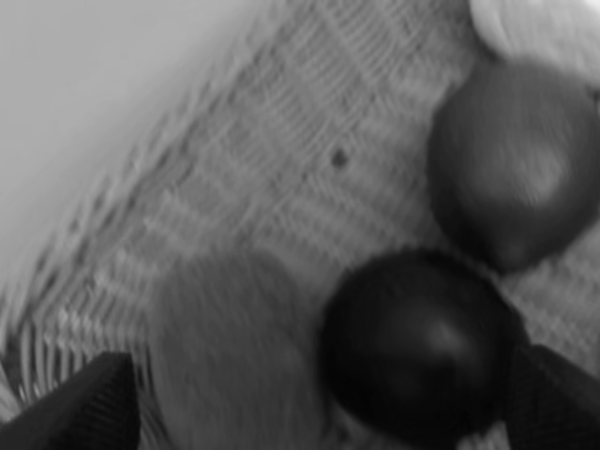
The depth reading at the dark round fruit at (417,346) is 143 mm.
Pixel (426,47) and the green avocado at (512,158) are 94 mm apart.
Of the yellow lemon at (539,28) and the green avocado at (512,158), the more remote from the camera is the yellow lemon.
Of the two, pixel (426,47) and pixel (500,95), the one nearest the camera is pixel (500,95).
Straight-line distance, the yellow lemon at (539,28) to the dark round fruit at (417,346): 118 mm.
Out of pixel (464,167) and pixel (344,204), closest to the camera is pixel (464,167).
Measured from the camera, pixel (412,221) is 212 mm away.
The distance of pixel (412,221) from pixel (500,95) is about 61 mm.
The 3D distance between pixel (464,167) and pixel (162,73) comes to 132 mm.
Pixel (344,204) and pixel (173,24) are 96 mm apart.
